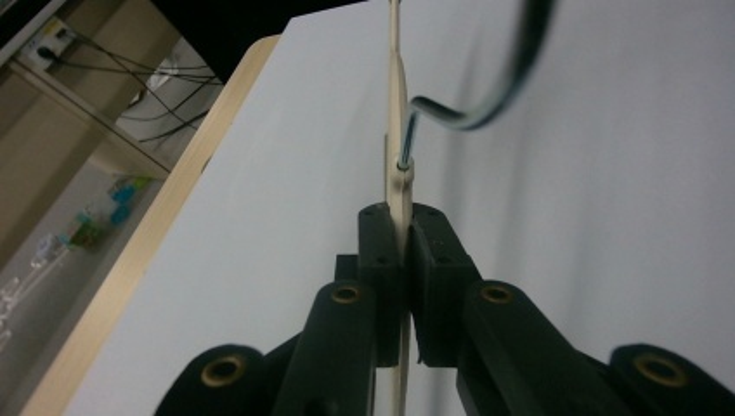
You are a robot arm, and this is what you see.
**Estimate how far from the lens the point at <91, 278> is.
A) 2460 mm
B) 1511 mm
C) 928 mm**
B

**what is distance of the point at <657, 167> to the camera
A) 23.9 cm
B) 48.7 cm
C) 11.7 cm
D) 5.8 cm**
A

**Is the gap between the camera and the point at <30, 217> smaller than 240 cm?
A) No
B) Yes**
B

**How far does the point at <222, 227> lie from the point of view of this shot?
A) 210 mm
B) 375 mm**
B

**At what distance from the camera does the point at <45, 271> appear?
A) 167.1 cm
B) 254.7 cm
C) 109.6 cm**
A

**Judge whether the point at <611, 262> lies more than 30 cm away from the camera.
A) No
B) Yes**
A

